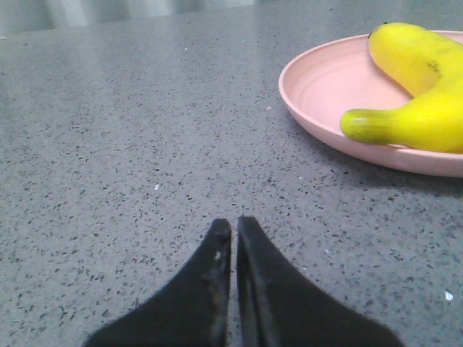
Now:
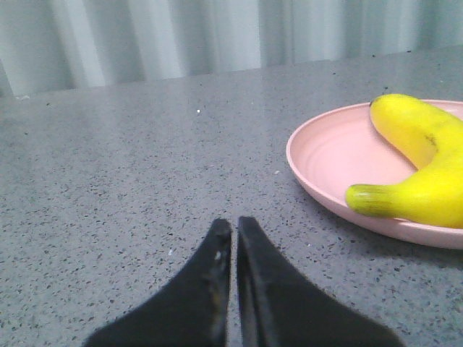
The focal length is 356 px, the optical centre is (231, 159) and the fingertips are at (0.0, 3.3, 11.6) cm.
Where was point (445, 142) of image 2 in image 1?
[449, 67]
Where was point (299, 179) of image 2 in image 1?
[292, 111]
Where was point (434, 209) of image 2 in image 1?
[434, 134]
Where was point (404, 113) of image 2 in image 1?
[405, 41]
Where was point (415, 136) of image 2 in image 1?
[416, 65]
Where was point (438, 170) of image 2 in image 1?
[440, 94]
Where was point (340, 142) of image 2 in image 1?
[335, 76]
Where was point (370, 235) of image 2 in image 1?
[365, 166]
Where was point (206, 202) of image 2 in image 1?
[194, 138]
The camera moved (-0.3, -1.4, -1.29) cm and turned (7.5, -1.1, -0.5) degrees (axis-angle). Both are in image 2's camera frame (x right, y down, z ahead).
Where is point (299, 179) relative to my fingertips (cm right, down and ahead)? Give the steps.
In image 1: (292, 111)
Lens distortion: small
With the camera's turn undone = (292, 111) rotated by (-7.5, 1.1, 0.5) degrees = (299, 158)
Disparity in y = 158 − 179 = -21 px
Pixels from centre = 158 − 159 = -1 px
Depth = (focal length × move down − pixels from centre × move ahead) / disparity = (356 × (-1.4) − (-1) × (-1.29)) / (-21) = (-498.4 − 1.29) / (-21) = -499.69 / (-21) = 23.8 cm
Right of the camera = (x − centre x) × depth / focal length = (299 − 231) × 23.8 / 356 = 4.5 cm
Down from the camera = (y − centre y) × depth / focal length = (179 − 159) × 23.8 / 356 = 1.3 cm
Offset = (right, down, depth) − fingertips = (4.5, 1.3, 23.8) − (0.0, 3.3, 11.6) = (4.5, -2.0, 12.2) cm
Between the fingers? no
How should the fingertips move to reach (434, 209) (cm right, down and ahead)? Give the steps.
In image 1: (434, 134)
Lens distortion: small
With the camera's turn undone = (434, 134) rotated by (-7.5, 1.1, 0.5) degrees = (443, 182)
Disparity in y = 182 − 209 = -27 px
Pixels from centre = 182 − 159 = 23 px
Depth = (focal length × move down − pixels from centre × move ahead) / disparity = (356 × (-1.4) − 23 × (-1.29)) / (-27) = (-498.4 − (-29.67)) / (-27) = -468.73 / (-27) = 17.4 cm
Right of the camera ≈ 9.8 cm
Down from the camera ≈ 2.4 cm
Offset = (right, down, depth) − fingertips = (9.8, 2.4, 17.4) − (0.0, 3.3, 11.6) = (9.8, -0.9, 5.8) cm
Between the fingers? no
